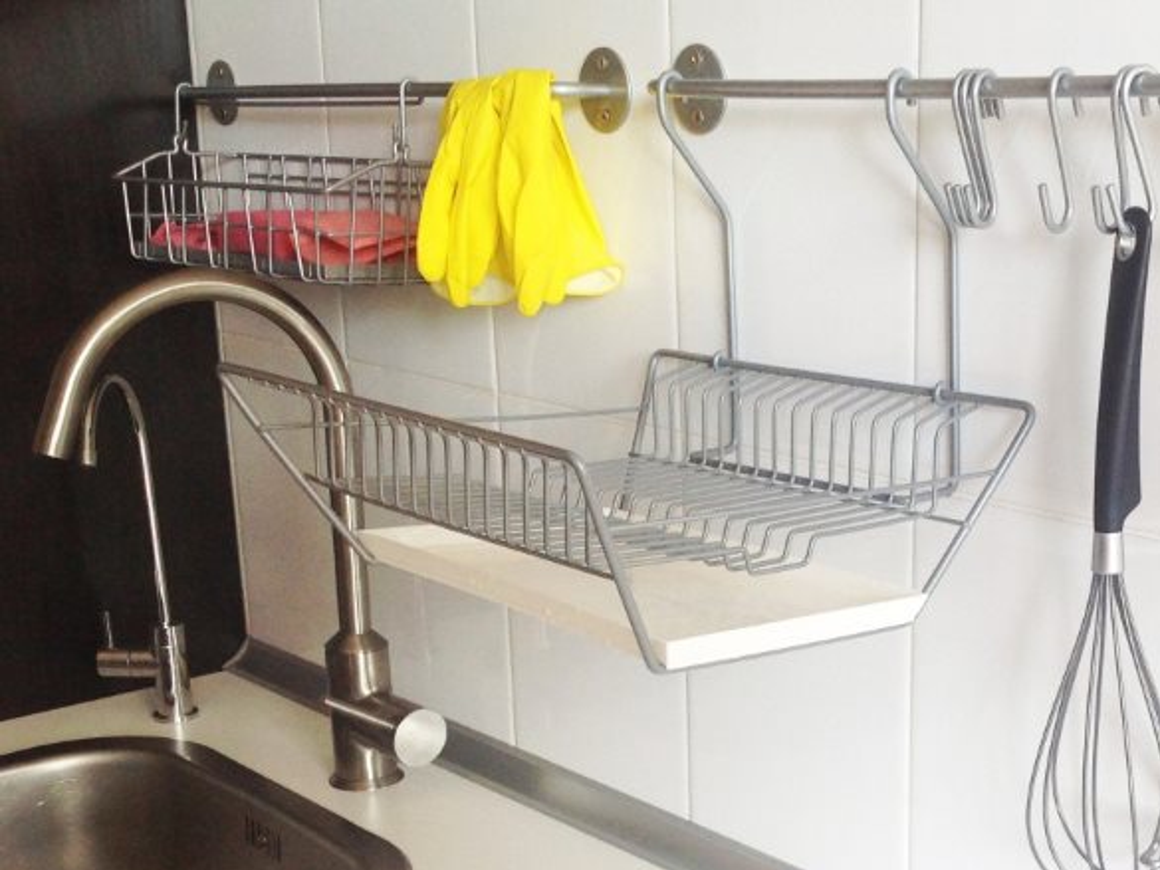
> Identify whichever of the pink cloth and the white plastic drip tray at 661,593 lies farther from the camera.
pink cloth
